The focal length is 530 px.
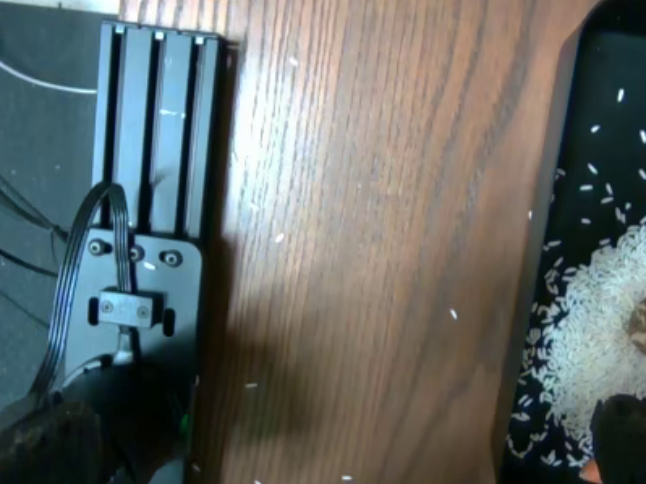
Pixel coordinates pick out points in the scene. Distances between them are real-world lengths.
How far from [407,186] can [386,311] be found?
0.234ft

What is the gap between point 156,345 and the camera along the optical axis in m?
0.275

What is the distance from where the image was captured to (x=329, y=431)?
0.313 meters

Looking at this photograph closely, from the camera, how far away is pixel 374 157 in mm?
281

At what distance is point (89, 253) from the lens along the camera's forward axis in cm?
26.9

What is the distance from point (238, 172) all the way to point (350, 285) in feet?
0.287

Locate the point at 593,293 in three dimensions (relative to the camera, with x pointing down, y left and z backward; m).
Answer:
(0.029, -0.151, -0.285)

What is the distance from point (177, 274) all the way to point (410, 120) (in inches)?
5.68

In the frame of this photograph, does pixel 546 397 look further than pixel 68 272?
Yes

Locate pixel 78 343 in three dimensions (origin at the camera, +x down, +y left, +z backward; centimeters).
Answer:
(5.3, 12.7, -27.9)

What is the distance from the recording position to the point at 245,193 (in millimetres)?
289

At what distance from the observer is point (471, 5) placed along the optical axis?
0.264m

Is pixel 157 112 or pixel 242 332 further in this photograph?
pixel 242 332

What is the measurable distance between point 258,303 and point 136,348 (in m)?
0.068

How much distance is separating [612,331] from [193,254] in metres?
0.233

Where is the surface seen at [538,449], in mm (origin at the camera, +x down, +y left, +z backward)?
(123, -128, -305)

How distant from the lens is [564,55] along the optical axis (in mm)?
261

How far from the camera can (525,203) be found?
0.282 meters

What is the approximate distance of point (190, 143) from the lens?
0.268m

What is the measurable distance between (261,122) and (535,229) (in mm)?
159
